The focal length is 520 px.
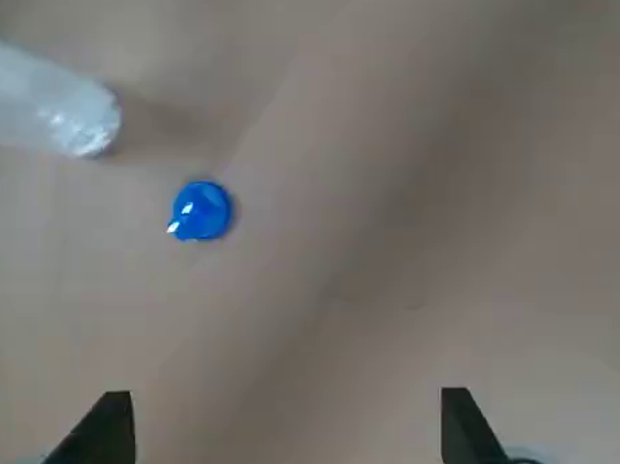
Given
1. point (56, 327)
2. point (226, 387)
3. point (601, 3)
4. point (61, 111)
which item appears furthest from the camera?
point (56, 327)

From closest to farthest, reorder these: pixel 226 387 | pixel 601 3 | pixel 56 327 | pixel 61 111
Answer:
pixel 601 3
pixel 61 111
pixel 226 387
pixel 56 327

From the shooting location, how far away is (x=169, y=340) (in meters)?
0.582

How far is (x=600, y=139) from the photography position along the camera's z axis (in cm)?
46.3

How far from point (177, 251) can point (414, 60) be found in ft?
1.052

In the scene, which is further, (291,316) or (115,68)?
(115,68)

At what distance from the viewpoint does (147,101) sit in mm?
584

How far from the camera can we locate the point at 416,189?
50.8cm

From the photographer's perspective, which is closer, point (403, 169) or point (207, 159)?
point (403, 169)

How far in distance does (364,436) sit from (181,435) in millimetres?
201

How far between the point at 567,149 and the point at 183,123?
392 millimetres

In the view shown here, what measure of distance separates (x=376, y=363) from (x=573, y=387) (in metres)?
0.181

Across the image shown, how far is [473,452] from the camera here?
4.27 inches

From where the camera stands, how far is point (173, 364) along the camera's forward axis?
58.1 centimetres

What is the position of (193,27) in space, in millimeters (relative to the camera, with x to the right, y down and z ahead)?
(-128, -226, 567)

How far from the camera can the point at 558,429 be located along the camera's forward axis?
1.569 ft

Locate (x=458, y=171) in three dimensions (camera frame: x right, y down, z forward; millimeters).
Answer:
(143, -58, 497)

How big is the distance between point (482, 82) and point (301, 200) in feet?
0.692

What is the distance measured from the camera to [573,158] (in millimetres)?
470

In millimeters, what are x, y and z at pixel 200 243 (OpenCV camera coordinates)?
(-118, 12, 570)

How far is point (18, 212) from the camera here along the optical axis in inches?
24.92

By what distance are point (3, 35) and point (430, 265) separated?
1.899ft

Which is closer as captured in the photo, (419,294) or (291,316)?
(419,294)
